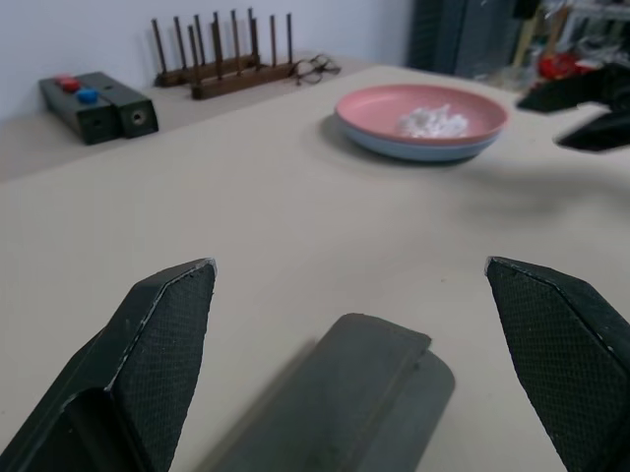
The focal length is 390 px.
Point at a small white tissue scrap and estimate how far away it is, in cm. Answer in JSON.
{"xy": [425, 122], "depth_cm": 42.9}
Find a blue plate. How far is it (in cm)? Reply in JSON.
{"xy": [420, 152], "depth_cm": 39.0}
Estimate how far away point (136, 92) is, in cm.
47.7
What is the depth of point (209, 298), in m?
0.098
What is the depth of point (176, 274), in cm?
8.2
